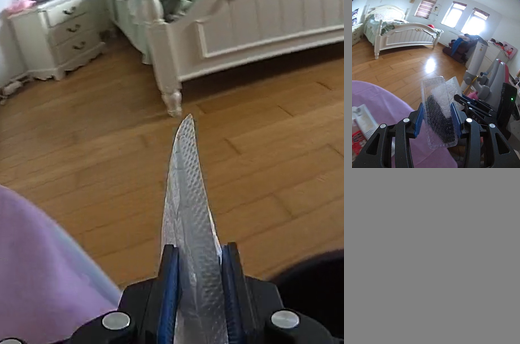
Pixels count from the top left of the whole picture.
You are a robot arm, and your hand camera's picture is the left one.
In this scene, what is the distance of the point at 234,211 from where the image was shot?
0.997 metres

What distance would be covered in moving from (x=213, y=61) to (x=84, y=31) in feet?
4.936

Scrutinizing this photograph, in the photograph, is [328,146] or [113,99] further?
[113,99]

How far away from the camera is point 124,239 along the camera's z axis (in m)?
1.002

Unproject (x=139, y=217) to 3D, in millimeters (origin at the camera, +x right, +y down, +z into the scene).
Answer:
(-100, 139, 1068)

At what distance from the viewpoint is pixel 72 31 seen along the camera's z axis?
2.458 m

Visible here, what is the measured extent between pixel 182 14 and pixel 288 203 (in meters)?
0.887

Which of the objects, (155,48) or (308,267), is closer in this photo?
(308,267)

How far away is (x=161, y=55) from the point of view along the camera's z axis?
1.395 metres

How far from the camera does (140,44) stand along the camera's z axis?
1875 millimetres

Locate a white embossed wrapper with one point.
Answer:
[188,200]

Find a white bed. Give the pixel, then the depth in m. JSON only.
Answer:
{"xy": [264, 7], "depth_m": 1.430}

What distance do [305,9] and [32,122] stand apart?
161.5cm

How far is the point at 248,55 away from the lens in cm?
153.6

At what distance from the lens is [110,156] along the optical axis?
140.6 centimetres

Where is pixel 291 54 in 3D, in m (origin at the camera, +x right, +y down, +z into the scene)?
(0.706, -0.708, 1.920)

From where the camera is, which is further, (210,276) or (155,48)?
(155,48)

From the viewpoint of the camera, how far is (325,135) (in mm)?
1202

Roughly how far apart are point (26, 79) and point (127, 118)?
142.9 centimetres

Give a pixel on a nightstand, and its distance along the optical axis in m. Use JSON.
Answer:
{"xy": [55, 30], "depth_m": 2.335}

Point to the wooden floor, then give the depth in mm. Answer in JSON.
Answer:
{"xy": [321, 143], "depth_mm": 1166}
